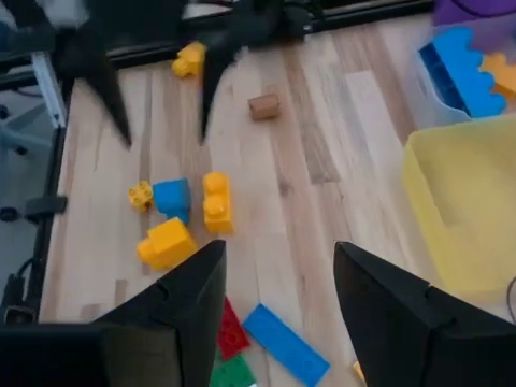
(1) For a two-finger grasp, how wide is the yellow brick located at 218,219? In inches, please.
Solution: The yellow brick located at 218,219: about 1.3 inches.
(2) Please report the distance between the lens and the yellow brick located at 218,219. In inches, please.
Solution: Depth: 16.4 inches.
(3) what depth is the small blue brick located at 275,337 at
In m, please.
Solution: 0.376 meters.
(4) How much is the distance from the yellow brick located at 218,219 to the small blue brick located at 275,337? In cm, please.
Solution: It's about 14.6 centimeters.
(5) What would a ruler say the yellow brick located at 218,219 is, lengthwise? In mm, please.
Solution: My estimate is 74 millimeters.
